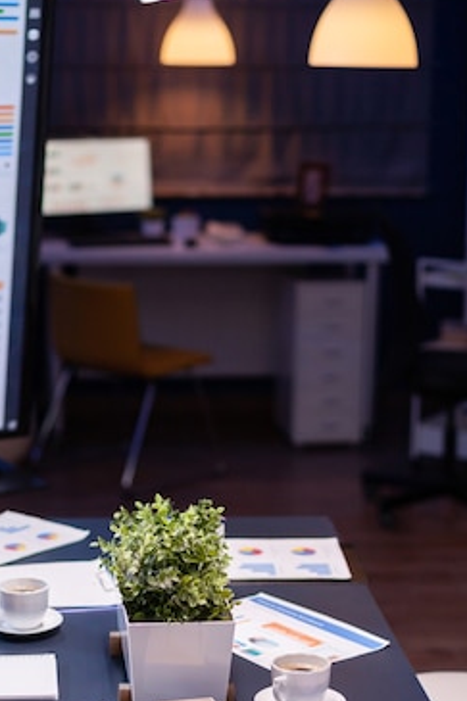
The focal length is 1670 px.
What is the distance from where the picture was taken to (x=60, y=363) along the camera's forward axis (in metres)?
7.16

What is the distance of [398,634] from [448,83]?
154 inches

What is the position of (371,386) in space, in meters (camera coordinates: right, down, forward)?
(0.61, 0.16, 7.37)

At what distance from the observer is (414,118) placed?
8092mm

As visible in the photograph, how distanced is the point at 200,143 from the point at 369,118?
2.71ft

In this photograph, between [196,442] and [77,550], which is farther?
[196,442]

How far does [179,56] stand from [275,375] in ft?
5.70

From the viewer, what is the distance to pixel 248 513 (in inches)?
241

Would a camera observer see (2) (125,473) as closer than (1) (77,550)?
No

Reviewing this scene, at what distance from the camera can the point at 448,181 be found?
8.25 meters

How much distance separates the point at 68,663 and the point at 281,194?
5651mm

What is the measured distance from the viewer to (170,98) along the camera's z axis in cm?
795

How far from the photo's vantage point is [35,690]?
8.12ft

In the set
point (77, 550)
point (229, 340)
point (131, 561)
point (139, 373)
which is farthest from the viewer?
point (229, 340)

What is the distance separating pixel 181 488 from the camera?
256 inches

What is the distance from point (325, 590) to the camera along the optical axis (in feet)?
9.83

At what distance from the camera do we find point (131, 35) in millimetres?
7866

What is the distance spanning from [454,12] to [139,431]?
2855 millimetres

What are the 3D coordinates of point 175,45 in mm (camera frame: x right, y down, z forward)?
(-236, -1248, 6802)

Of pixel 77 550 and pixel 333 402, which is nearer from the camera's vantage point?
pixel 77 550

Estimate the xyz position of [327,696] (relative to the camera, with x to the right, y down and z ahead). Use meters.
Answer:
(0.14, 0.51, 2.48)

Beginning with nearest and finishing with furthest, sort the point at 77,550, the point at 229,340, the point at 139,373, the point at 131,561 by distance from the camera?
the point at 131,561, the point at 77,550, the point at 139,373, the point at 229,340

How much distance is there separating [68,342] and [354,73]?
90.1 inches
